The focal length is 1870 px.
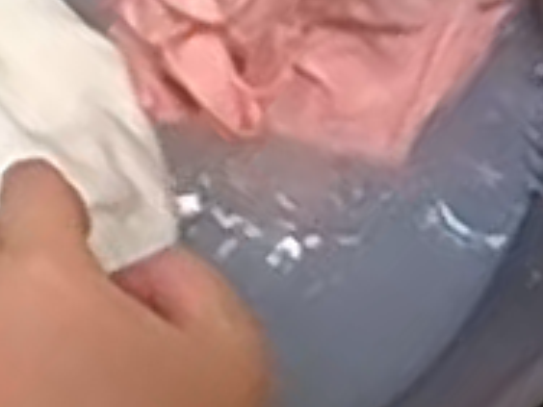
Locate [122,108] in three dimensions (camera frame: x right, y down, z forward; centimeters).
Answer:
(-5.1, -3.3, 64.2)

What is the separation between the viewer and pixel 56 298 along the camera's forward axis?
46.1 centimetres

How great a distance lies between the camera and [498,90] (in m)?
0.655

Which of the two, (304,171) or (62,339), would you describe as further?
(304,171)

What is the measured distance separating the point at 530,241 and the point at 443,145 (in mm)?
45

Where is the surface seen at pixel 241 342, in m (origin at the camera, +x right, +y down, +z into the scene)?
(-0.008, 0.035, 0.481)

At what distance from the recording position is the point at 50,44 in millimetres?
640

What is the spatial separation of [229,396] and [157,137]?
0.196 metres

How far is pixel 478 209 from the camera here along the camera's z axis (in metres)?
0.649

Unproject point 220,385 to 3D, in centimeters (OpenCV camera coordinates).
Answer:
(-1.2, 4.5, 46.5)

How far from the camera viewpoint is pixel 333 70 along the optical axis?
64.0 centimetres

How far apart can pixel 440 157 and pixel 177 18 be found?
0.114 metres

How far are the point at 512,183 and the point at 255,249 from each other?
93mm

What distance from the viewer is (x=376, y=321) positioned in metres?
0.635

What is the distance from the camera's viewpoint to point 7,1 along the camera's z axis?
25.33 inches

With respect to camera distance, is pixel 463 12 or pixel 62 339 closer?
pixel 62 339

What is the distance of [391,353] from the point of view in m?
0.633

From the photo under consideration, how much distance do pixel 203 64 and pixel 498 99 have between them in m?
0.113

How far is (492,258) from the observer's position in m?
0.637

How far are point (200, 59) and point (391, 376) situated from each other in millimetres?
125

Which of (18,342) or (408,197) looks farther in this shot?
(408,197)
